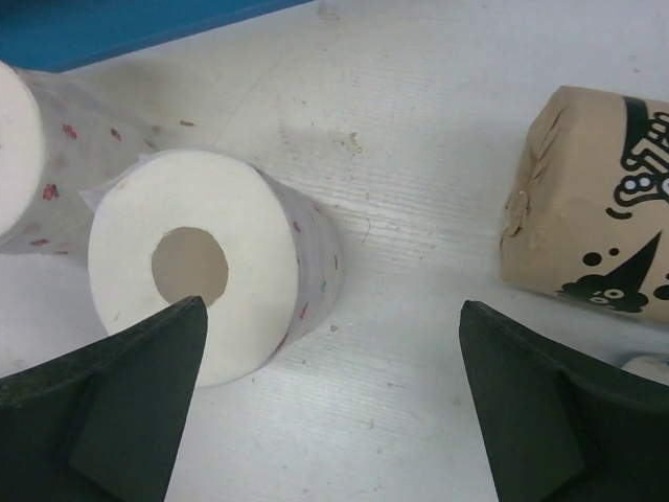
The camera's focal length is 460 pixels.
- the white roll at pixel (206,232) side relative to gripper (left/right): Left
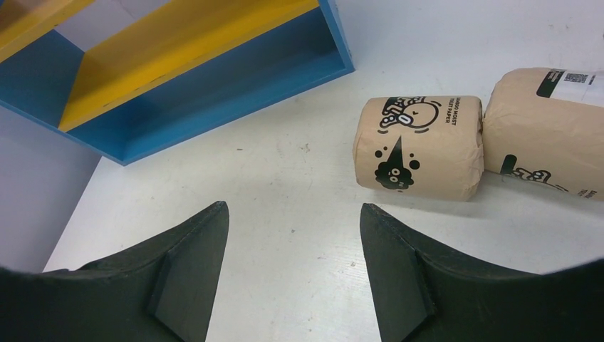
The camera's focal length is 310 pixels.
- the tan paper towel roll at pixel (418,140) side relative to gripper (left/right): Right
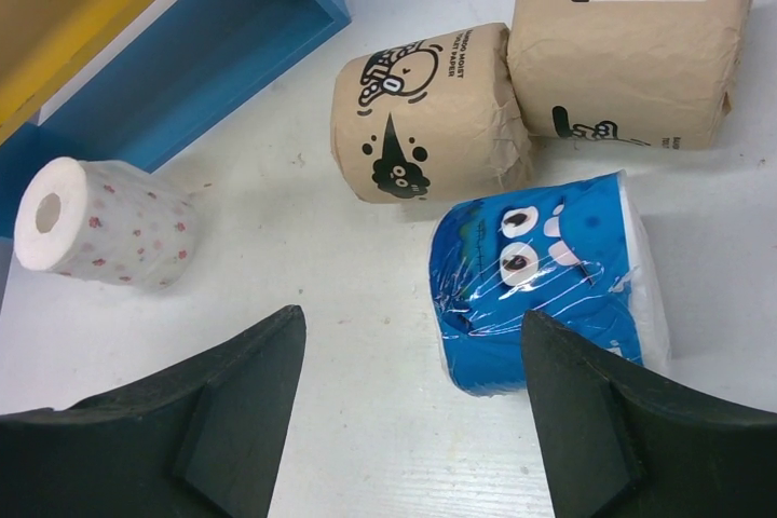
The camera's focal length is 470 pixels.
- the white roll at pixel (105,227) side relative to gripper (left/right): Left
